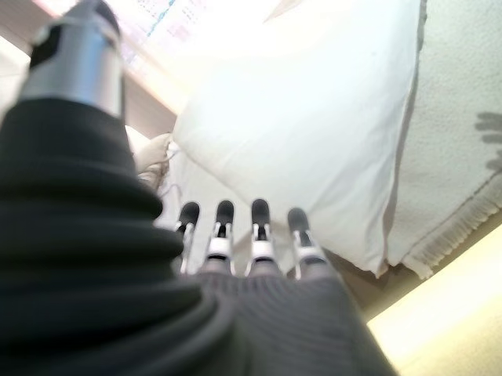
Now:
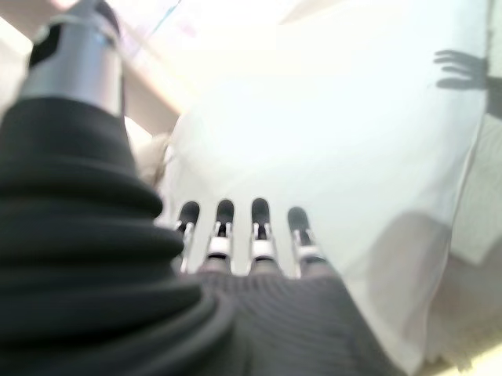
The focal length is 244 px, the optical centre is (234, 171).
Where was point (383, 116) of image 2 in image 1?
[346, 82]
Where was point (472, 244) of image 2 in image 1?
[414, 169]
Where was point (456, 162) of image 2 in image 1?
[398, 108]
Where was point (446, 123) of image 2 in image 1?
[390, 80]
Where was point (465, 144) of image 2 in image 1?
[404, 95]
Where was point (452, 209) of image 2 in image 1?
[395, 143]
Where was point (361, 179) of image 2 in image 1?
[330, 131]
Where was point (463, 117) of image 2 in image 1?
[402, 74]
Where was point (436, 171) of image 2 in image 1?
[383, 116]
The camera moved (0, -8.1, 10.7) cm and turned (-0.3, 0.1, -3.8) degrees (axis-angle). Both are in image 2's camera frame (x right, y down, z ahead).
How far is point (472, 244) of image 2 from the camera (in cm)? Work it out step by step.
Match in image 1: (414, 169)
Lens distortion: too large to triangulate
Depth ≈ 32.9 cm
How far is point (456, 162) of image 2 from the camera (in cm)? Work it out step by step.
Match in image 1: (398, 108)
Lens distortion: too large to triangulate
Depth ≈ 33.2 cm
